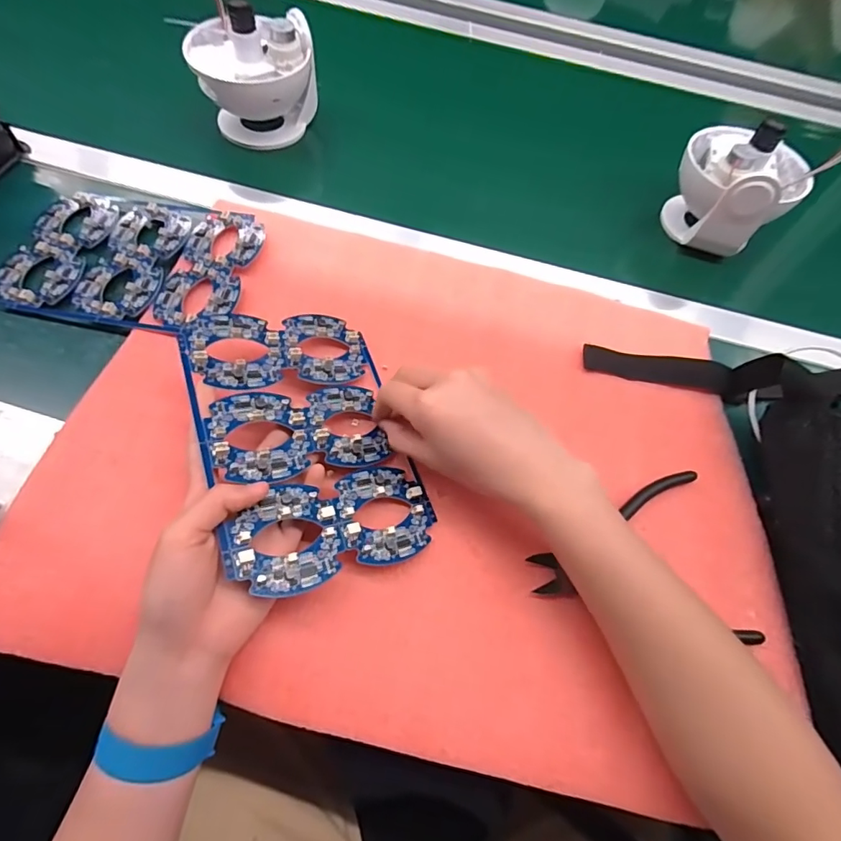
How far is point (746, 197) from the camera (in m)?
0.438
